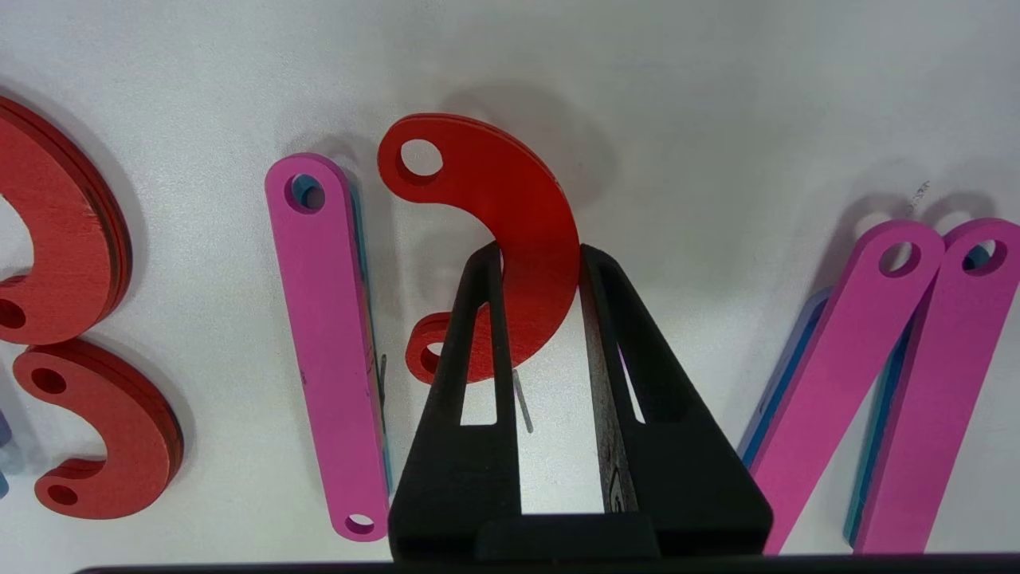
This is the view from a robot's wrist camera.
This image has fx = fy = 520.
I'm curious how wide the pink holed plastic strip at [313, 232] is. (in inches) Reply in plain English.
The breadth of the pink holed plastic strip at [313, 232] is about 0.9 inches.
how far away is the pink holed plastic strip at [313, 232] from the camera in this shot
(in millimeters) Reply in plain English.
Relative to the camera, the pink holed plastic strip at [313, 232] sits at a depth of 127 millimeters.
